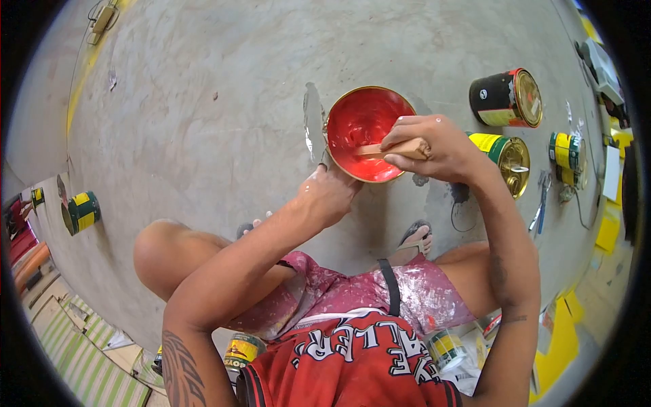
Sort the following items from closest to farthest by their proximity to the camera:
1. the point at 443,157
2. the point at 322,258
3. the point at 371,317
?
the point at 443,157 → the point at 371,317 → the point at 322,258

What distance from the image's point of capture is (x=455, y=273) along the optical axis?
33.7cm

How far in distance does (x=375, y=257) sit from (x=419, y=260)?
0.194 meters

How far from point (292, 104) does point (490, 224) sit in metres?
0.488

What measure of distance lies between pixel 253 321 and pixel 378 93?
489mm

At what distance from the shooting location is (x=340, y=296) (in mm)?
393

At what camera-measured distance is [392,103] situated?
1.215 feet

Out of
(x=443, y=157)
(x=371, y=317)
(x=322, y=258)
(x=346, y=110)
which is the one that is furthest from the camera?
(x=322, y=258)

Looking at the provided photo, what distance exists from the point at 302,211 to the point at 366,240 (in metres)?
0.379

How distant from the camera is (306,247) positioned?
568 millimetres

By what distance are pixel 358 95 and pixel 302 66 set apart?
20.0cm

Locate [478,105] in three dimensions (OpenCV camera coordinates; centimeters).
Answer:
(46.6, -26.6, 44.7)

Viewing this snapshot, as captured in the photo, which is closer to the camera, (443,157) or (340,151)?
(443,157)

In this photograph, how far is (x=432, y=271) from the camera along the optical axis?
0.355m

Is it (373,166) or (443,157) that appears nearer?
(443,157)

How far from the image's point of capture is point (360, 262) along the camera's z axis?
2.001ft

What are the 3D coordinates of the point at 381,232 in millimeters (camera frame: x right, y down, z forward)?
(173, 110, 582)

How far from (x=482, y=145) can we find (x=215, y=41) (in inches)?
30.50

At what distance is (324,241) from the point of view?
22.39 inches

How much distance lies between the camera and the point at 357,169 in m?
0.400

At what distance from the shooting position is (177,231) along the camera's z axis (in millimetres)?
262

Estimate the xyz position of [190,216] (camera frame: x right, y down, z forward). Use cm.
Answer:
(-41.7, 6.8, 55.9)

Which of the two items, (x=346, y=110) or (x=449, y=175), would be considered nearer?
(x=449, y=175)
